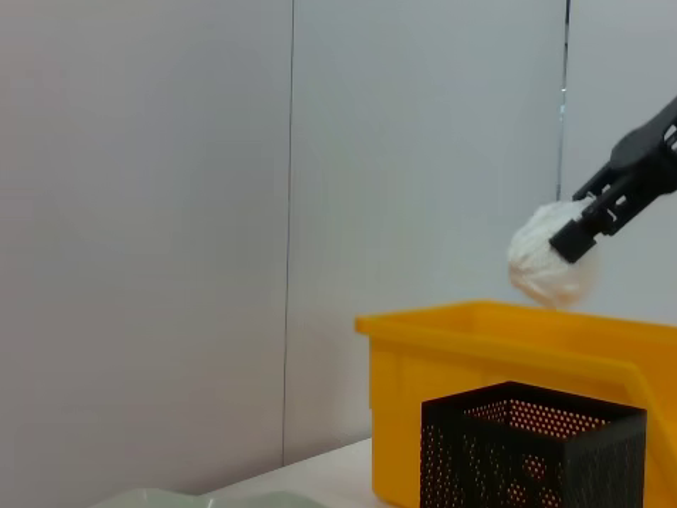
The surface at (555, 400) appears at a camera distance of 42.4 cm.
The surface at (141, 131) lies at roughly 54.0 cm from the camera.
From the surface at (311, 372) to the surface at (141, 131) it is 24.4 cm.
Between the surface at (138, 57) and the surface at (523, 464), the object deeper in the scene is the surface at (138, 57).
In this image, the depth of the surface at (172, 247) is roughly 56.7 cm.
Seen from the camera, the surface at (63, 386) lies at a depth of 51.6 cm.
